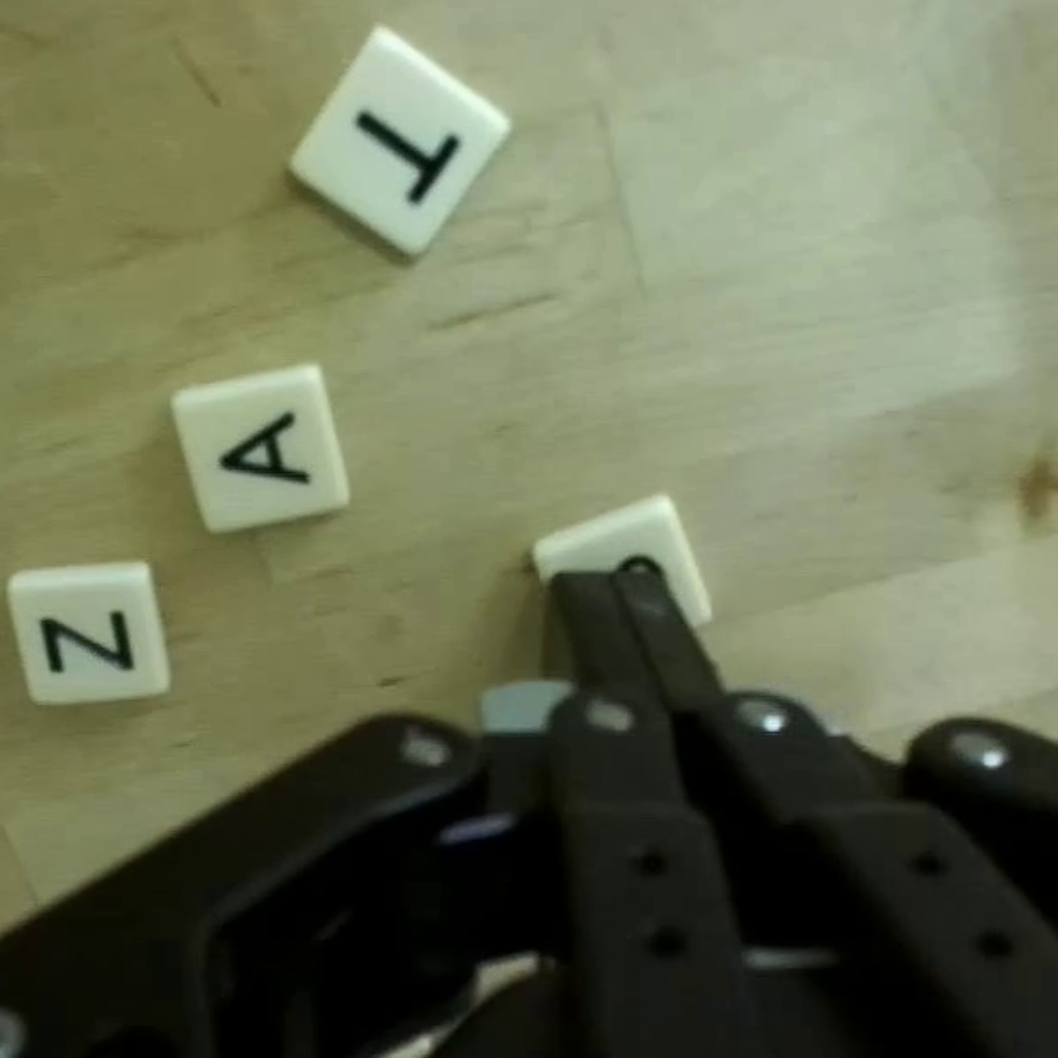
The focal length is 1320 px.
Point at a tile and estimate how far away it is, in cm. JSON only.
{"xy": [404, 135], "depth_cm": 14.8}
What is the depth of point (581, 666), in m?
0.142
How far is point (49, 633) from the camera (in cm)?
17.4
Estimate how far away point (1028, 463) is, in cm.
16.7
